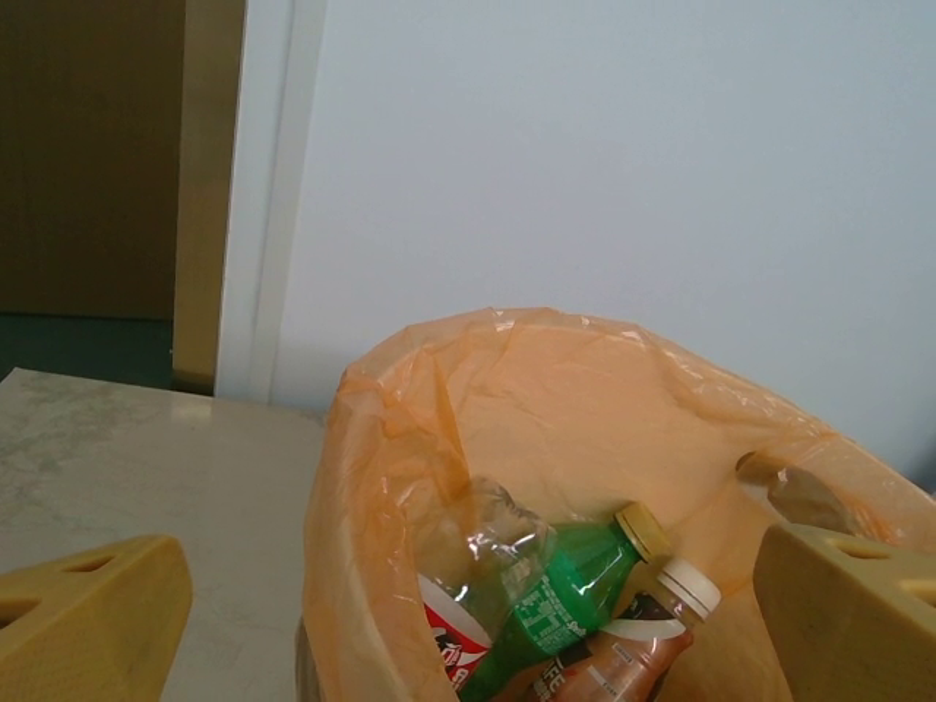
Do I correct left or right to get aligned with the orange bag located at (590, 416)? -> right
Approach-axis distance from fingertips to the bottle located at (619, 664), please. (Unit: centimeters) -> 12.8 centimetres
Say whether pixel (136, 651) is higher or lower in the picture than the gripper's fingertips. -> lower
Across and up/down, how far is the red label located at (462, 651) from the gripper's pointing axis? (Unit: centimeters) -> left: 0.1 centimetres and down: 18.4 centimetres
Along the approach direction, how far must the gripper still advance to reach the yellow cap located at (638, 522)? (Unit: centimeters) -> 18.1 centimetres
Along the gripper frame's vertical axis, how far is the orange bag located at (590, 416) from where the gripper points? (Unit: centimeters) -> down: 10.6 centimetres
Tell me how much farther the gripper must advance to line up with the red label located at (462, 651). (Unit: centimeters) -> 11.5 centimetres
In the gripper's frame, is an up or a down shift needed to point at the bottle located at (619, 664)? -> down
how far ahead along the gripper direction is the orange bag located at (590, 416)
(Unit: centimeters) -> 20.6 centimetres
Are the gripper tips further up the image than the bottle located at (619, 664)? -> yes
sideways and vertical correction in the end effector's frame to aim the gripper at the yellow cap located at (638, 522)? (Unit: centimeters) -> right: 9.9 centimetres and down: 16.2 centimetres
